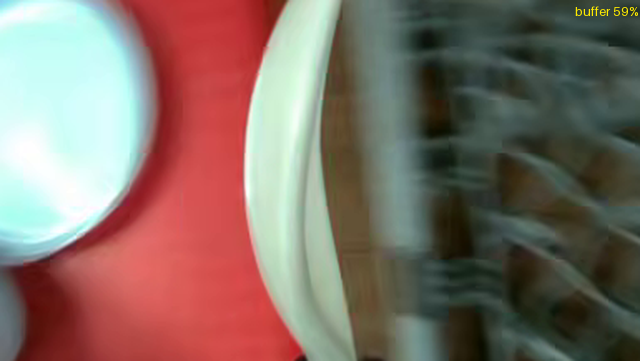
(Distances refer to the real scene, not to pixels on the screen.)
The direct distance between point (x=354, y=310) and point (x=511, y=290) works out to 9.2 cm.
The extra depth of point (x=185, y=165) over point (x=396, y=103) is 12.1 cm.
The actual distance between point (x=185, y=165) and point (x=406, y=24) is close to 16.4 cm.
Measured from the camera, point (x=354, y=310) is 32.7 cm away.
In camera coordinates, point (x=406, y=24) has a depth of 31.6 cm.
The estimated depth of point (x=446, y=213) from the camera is 31.6 cm.
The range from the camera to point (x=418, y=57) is 31.8 cm.
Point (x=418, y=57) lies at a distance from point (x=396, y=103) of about 10.1 cm.
